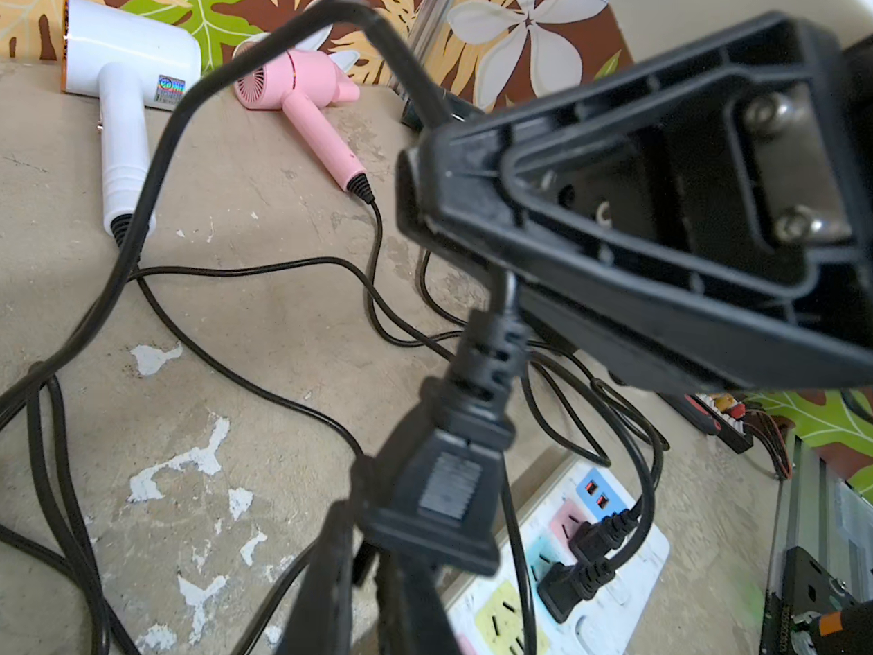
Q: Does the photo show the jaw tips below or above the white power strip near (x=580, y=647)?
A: above
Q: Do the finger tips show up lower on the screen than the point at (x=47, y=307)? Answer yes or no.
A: yes
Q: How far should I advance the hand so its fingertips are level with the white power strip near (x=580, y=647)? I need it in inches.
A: 2.8
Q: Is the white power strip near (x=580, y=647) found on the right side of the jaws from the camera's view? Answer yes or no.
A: yes
